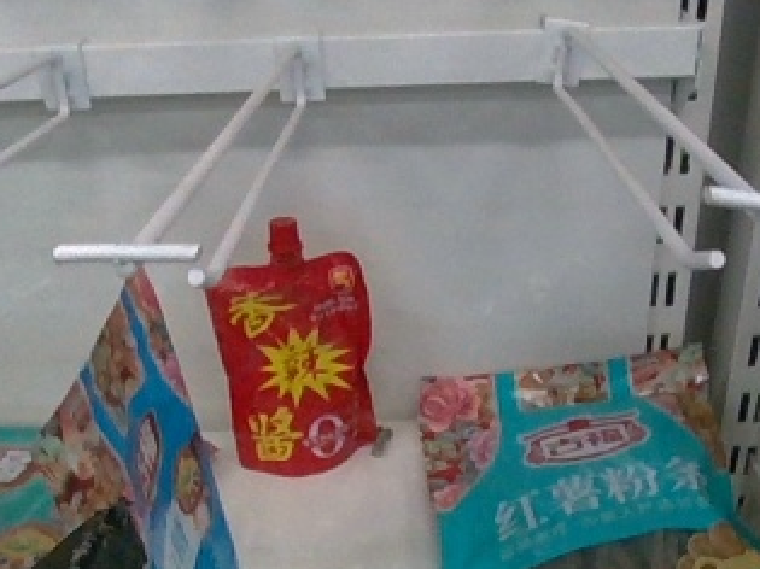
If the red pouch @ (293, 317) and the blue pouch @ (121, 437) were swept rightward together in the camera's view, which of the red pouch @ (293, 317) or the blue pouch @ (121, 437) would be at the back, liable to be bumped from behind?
the blue pouch
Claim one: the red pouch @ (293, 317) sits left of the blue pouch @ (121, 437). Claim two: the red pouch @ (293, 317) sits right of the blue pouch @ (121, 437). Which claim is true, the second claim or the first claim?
the second claim
